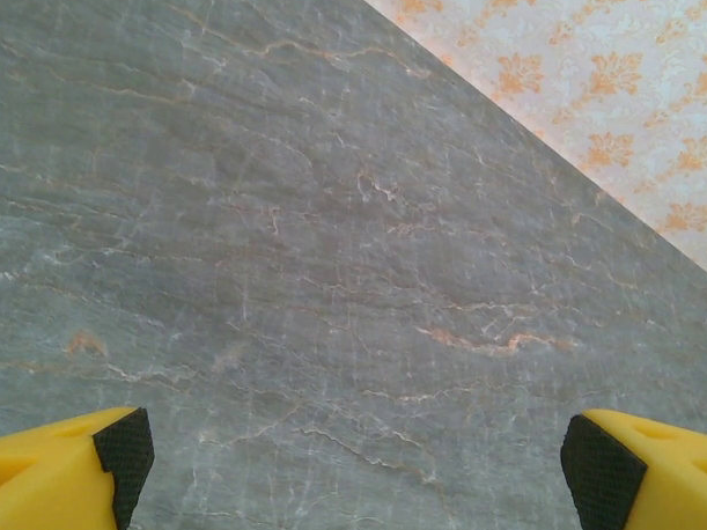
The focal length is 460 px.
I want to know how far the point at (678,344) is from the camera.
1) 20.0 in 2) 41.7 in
1
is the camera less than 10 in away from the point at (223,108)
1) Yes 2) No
2
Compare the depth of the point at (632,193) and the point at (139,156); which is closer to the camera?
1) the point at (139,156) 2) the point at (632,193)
1
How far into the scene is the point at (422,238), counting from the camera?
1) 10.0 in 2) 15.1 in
2
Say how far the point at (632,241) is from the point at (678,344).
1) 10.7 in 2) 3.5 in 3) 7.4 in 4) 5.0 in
4
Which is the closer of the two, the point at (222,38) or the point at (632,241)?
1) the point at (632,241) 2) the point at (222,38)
2
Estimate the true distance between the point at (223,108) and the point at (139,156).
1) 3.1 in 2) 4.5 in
1
